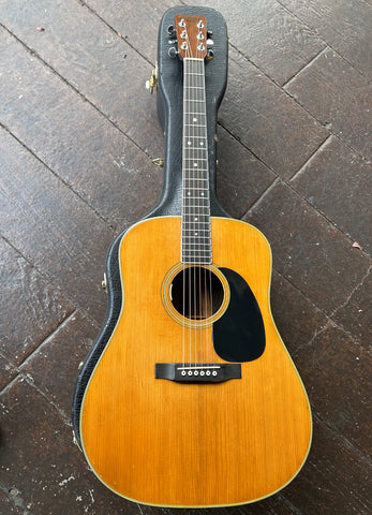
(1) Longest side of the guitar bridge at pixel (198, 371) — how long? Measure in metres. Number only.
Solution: 0.153
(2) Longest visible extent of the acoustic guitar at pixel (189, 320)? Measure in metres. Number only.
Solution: 0.916
